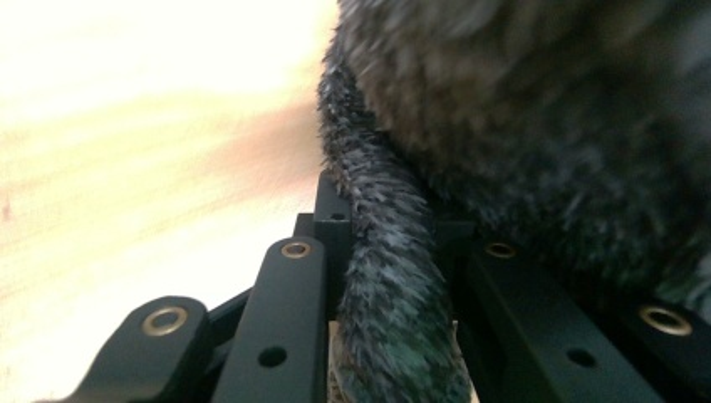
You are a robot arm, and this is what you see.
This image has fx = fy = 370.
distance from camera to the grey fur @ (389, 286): 74 mm
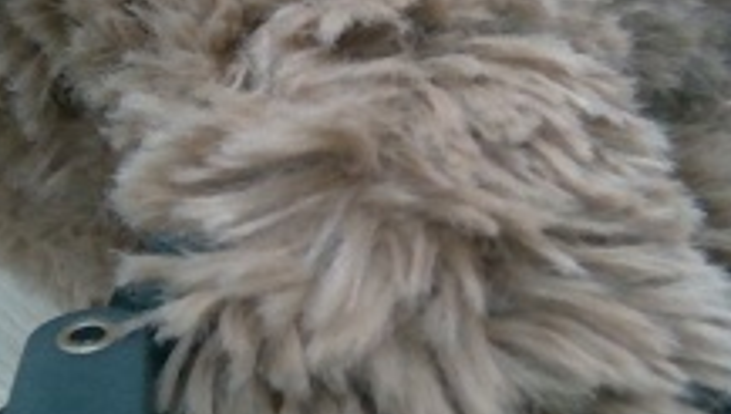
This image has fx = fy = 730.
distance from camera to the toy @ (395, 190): 71 mm
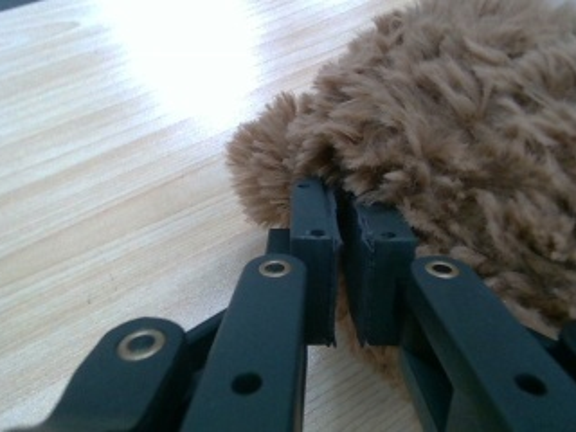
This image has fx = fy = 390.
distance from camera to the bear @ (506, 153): 88 mm
